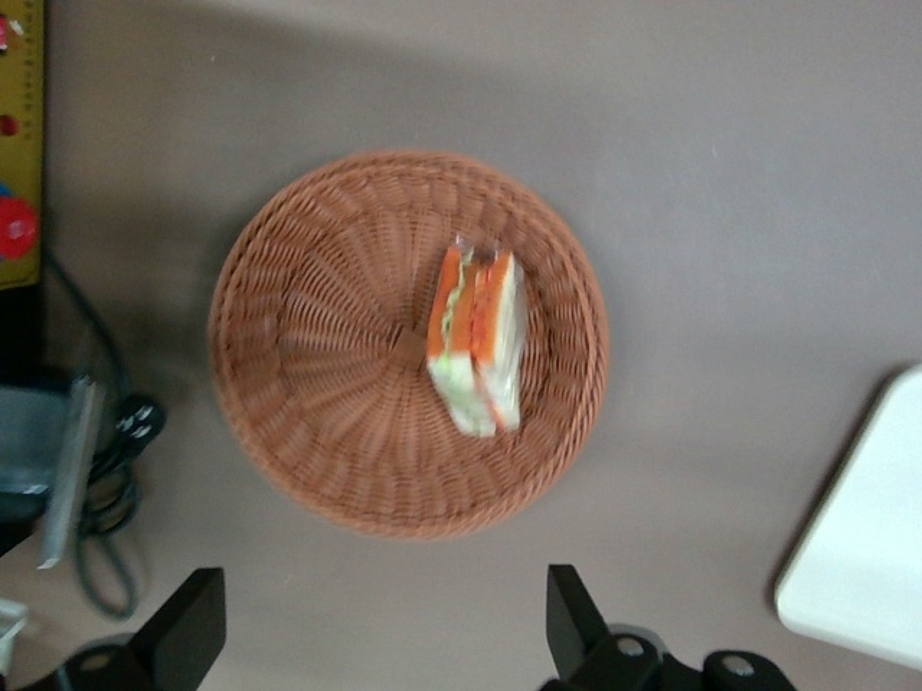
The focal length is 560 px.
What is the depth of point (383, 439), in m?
0.468
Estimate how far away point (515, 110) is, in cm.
41.5
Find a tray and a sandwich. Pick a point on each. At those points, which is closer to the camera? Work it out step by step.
Tray: pixel (870, 534), depth ~ 49.5 cm
Sandwich: pixel (471, 339), depth ~ 33.7 cm
Depths: 33.7 < 49.5
Closer: sandwich
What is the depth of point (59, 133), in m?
0.420
